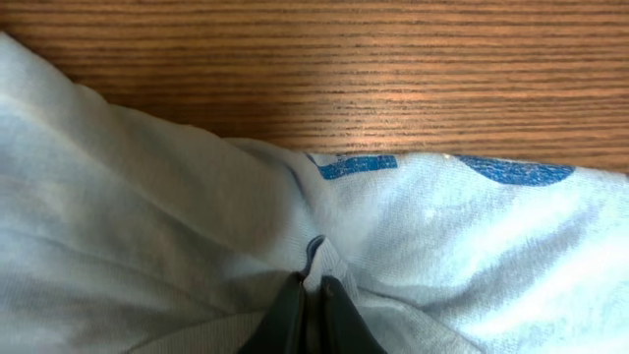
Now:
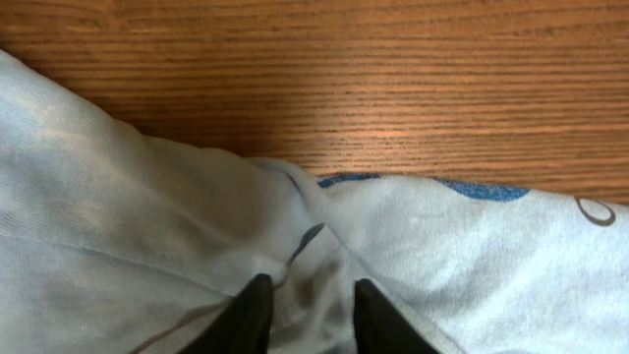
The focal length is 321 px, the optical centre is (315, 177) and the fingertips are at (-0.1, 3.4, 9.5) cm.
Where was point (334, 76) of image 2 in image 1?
[342, 25]
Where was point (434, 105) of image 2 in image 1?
[462, 62]
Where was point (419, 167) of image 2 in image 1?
[441, 137]
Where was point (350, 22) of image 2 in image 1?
out of view
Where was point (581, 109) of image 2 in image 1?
out of view
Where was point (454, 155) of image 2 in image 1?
[483, 123]
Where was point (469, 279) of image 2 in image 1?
[495, 277]
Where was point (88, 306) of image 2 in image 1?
[49, 305]
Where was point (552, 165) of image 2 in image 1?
[599, 136]
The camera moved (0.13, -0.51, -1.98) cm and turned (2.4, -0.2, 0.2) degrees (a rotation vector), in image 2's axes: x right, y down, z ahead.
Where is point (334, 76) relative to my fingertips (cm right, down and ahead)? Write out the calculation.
Same point in image 1: (342, 25)
Lens distortion: small
With the camera's turn undone = (342, 25) rotated by (-2.4, 0.2, -0.2) degrees = (342, 41)
Disparity in y = 41 - 76 = -35 px
Pixels from centre = 41 - 177 = -136 px
Depth = (focal length · move down - pixels from centre · move ahead) / disparity = (321 · (-0.51) - (-136) · (-1.98)) / (-35) = (-163.71 - 269.28) / (-35) = -432.99 / (-35) = 12.4 cm
Right of the camera = (x - centre x) · depth / focal length = (334 - 315) · 12.4 / 321 = 0.7 cm
Down from the camera = (y - centre y) · depth / focal length = (76 - 177) · 12.4 / 321 = -3.9 cm
From the fingertips = (right, down, depth) - fingertips = (0.7, -3.9, 12.4) - (-0.1, 3.4, 9.5) = (0.8, -7.3, 2.9) cm
Would the fingertips close on that exact spot? no
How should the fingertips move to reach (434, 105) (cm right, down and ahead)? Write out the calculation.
Same point in image 1: (462, 62)
Lens distortion: small
With the camera's turn undone = (462, 62) rotated by (-2.4, 0.2, -0.2) degrees = (461, 76)
Disparity in y = 76 - 105 = -29 px
Pixels from centre = 76 - 177 = -101 px
Depth = (focal length · move down - pixels from centre · move ahead) / disparity = (321 · (-0.51) - (-101) · (-1.98)) / (-29) = (-163.71 - 199.98) / (-29) = -363.69 / (-29) = 12.5 cm
Right of the camera = (x - centre x) · depth / focal length = (434 - 315) · 12.5 / 321 = 4.6 cm
Down from the camera = (y - centre y) · depth / focal length = (105 - 177) · 12.5 / 321 = -2.8 cm
From the fingertips = (right, down, depth) - fingertips = (4.6, -2.8, 12.5) - (-0.1, 3.4, 9.5) = (4.7, -6.2, 3.0) cm
Would the fingertips close on that exact spot? no
